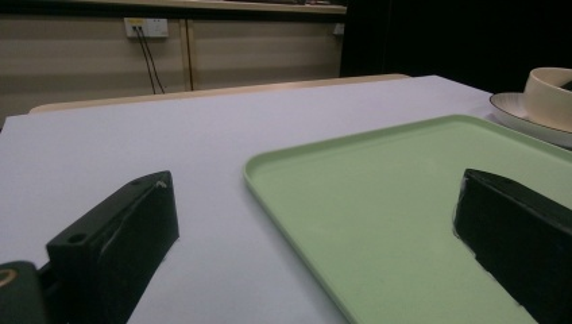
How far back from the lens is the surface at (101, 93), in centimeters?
134.1 cm
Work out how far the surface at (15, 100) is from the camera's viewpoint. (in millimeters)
1215 mm
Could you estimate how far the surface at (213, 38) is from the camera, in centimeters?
143.8 cm
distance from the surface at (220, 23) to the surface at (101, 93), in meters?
0.645 m
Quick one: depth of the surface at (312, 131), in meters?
0.381 m
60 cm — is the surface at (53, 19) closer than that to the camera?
No
